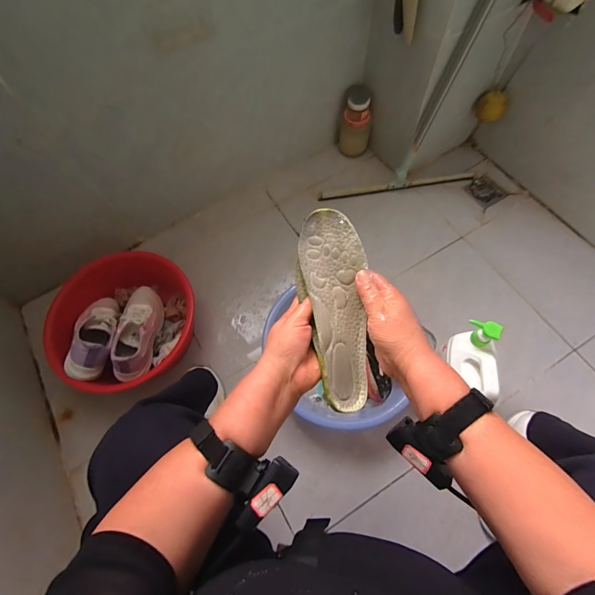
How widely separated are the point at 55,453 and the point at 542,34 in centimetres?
151.3

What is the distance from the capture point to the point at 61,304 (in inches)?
31.81

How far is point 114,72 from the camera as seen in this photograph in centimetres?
64.8

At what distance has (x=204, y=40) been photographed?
69.0cm

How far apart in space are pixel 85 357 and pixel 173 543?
56.5 cm

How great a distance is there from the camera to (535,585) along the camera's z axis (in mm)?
244

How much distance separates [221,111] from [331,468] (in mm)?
892

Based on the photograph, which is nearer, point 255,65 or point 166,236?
point 255,65

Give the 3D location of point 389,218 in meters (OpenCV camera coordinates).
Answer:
(0.279, -0.239, 1.015)

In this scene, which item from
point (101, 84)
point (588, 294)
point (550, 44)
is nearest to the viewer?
point (101, 84)

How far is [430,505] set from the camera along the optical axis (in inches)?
27.76

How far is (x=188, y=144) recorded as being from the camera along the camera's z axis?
2.844 ft

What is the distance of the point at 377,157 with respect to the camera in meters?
1.100

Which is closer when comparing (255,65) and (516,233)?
(255,65)

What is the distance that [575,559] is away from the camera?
0.224 m

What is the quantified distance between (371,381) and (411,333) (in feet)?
1.351

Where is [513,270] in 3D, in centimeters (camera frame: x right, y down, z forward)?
(59.7, -7.4, 92.5)

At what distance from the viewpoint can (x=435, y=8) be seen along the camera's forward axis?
2.233 feet

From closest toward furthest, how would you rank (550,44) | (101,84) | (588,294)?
(101,84) → (550,44) → (588,294)

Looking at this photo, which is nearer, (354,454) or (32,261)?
(354,454)

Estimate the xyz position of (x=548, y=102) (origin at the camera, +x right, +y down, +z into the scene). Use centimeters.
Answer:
(65.3, -50.7, 87.3)

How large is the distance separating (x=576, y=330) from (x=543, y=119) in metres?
0.570

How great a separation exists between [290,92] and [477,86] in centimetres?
49.1
